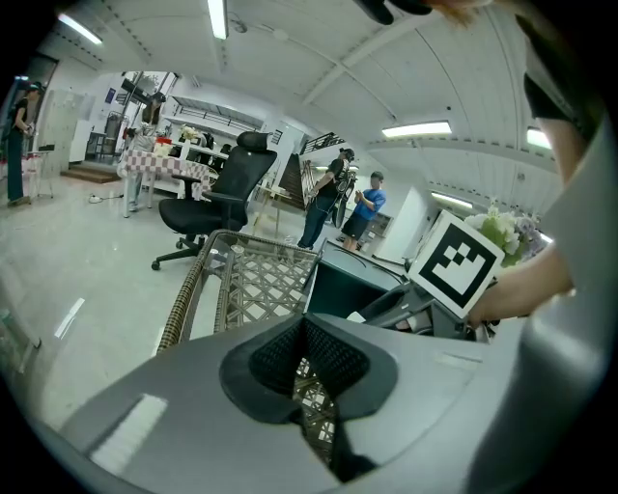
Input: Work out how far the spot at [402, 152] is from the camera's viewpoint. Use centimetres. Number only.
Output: 283.6
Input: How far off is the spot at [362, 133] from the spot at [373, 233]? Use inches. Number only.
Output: 105.9
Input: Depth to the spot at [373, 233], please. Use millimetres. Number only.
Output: 3914
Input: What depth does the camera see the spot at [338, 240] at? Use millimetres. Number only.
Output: 4365
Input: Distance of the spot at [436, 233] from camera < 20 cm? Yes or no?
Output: yes
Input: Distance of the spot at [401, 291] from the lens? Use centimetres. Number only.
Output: 17.5
